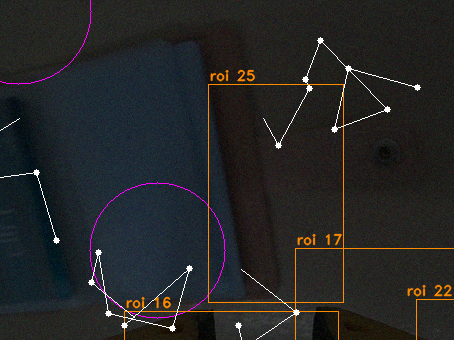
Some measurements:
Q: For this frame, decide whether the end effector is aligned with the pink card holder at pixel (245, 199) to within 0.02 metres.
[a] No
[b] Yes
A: [b]
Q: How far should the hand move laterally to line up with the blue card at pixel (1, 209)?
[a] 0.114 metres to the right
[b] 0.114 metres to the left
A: [b]
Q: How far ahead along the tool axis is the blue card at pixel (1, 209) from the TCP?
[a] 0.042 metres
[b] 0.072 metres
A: [b]
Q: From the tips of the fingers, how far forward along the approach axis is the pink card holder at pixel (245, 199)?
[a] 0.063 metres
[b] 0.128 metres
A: [a]
